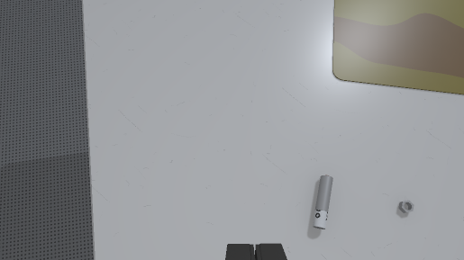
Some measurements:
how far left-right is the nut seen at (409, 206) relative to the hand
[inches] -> 5.6 in to the right
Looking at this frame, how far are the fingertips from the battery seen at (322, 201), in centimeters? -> 13.5 cm
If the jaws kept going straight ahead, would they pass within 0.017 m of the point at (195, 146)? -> Nope
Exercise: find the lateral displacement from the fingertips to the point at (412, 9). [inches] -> 7.1 in to the right
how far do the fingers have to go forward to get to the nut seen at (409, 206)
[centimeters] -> 11.8 cm
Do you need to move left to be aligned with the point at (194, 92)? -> Yep
